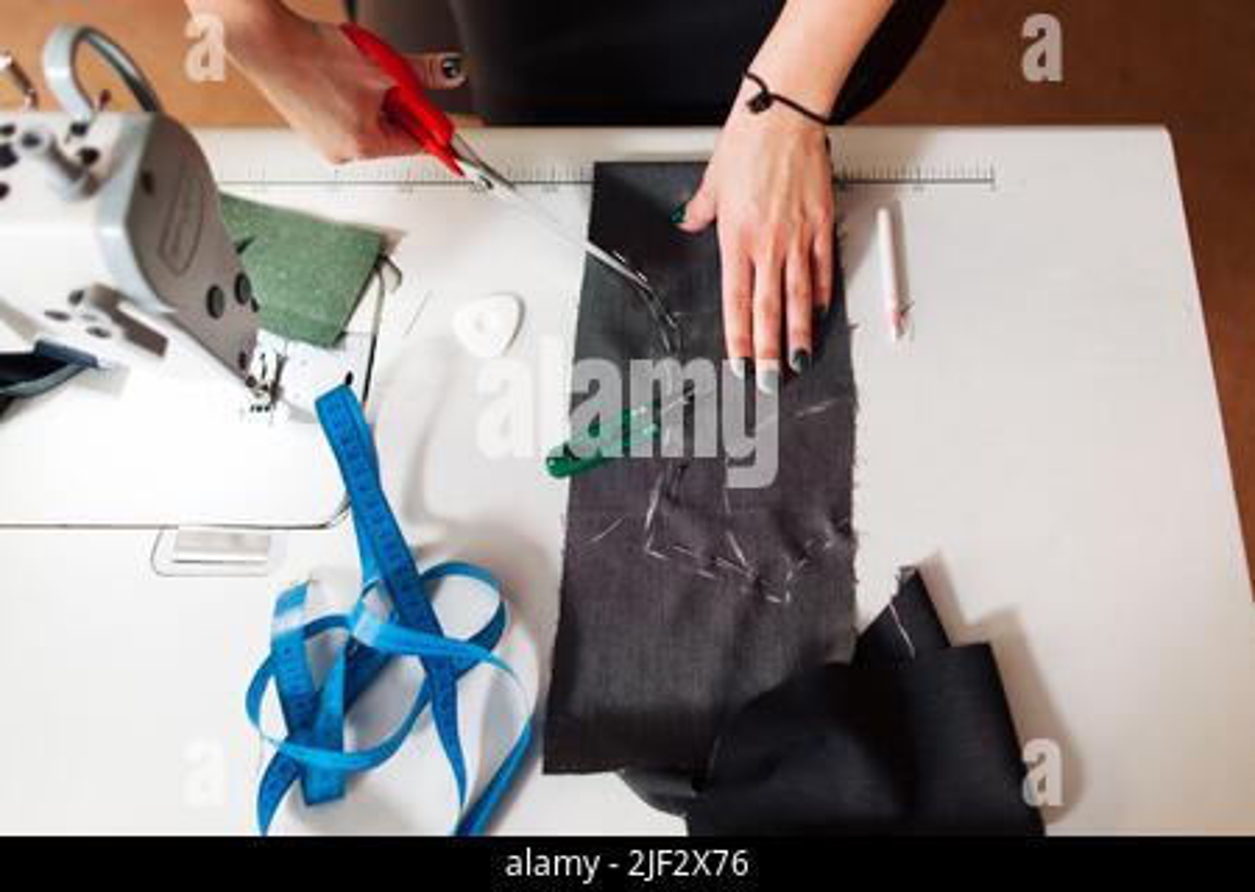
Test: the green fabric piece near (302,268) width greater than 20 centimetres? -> Nope.
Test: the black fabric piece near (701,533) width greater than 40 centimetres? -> Nope.
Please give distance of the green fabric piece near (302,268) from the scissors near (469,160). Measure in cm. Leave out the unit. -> 13.7
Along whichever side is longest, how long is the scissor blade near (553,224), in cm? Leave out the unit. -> 16.3
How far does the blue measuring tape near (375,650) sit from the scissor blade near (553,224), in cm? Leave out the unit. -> 29.6
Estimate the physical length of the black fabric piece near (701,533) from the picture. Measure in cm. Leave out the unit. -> 37.9
